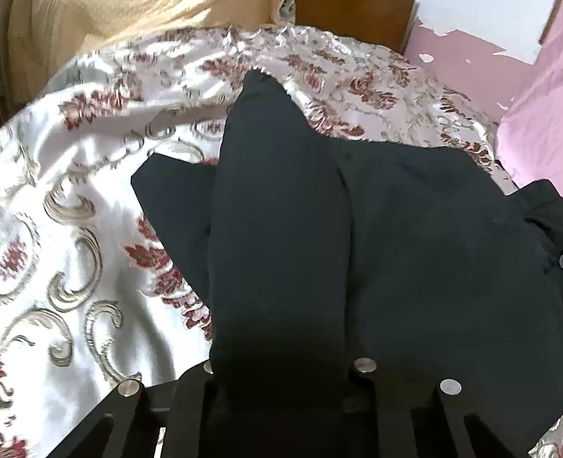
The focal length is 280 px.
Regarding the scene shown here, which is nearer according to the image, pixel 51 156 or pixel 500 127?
pixel 51 156

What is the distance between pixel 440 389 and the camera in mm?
65

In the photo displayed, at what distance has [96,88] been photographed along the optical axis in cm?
32.4

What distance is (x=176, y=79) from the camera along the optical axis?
1.422 feet

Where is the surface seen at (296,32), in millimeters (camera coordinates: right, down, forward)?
(63, -876, 1047)

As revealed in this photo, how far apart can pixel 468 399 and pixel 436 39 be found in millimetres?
1705

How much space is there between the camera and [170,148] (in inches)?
12.46

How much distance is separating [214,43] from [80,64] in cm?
39.0

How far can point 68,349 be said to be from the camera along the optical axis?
13.8cm

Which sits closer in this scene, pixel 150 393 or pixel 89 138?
pixel 150 393

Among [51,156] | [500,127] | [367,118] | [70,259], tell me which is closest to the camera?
[70,259]

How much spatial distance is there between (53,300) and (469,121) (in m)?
1.080

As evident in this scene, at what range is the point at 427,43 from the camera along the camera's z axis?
3.903ft

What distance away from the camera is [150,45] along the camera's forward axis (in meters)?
0.505

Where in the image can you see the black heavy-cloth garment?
[408,250]

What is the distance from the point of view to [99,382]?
0.442 ft

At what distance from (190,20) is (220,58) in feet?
1.193

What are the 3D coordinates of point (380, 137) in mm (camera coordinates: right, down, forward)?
(186, -174, 498)
